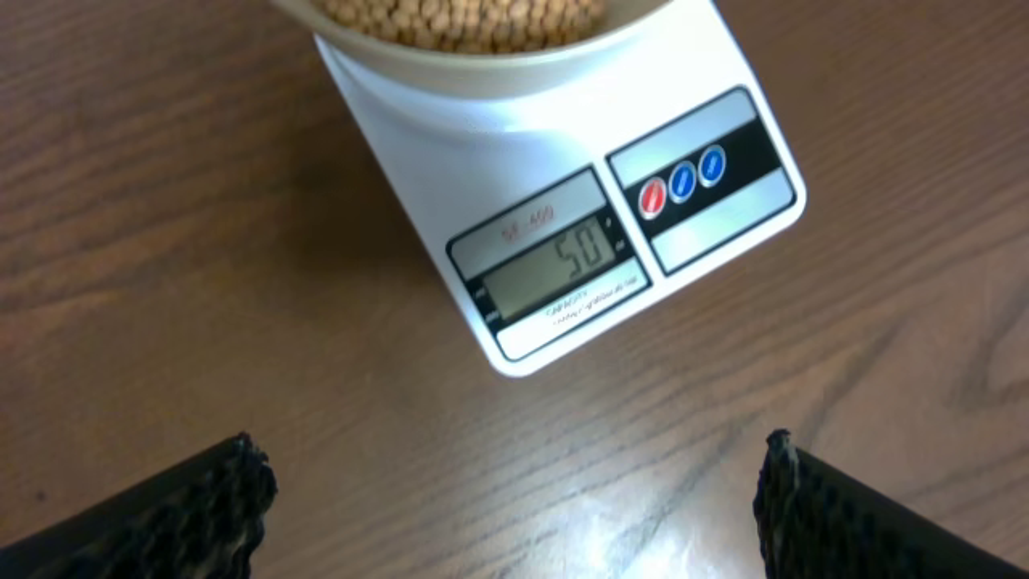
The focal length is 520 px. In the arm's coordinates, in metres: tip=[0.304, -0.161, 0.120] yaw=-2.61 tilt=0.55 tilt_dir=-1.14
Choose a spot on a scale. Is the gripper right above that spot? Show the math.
Scale: at (587, 190)
Spot straight below the gripper: (497, 398)
Error right in the picture ≈ 0.035 m
Error up in the picture ≈ 0.086 m
Picture right, in the arm's axes = (cos(yaw), sin(yaw)) = (cos(-2.61), sin(-2.61)) = (-0.862, -0.507)
Picture up, in the arm's axes = (-sin(yaw), cos(yaw)) = (0.507, -0.862)
Move = error right * picture right + error up * picture up = 0.035 * (-0.862, -0.507) + 0.086 * (0.507, -0.862) = (0.013, -0.092) m
New position = tip + move = (0.304, -0.161) + (0.013, -0.092) = (0.317, -0.253) m
Distance to move = sqrt(0.013^2 + (-0.092)^2) = 0.093 m
Lined up (within 0.02 m)? 0.093 >= 0.02, so no
